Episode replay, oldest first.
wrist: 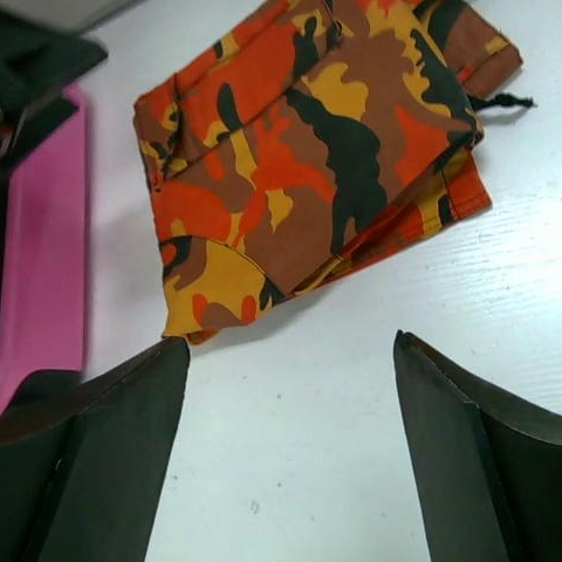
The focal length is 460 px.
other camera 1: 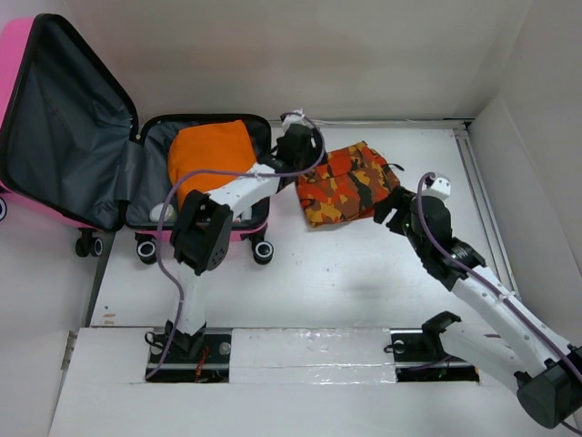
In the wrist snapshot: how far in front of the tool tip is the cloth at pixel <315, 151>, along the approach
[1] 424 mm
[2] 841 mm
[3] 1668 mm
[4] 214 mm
4
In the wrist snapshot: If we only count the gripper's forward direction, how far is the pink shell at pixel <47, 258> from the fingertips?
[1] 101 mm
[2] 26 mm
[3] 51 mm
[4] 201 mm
4
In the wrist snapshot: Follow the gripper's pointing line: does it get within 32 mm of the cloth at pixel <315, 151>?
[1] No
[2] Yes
1
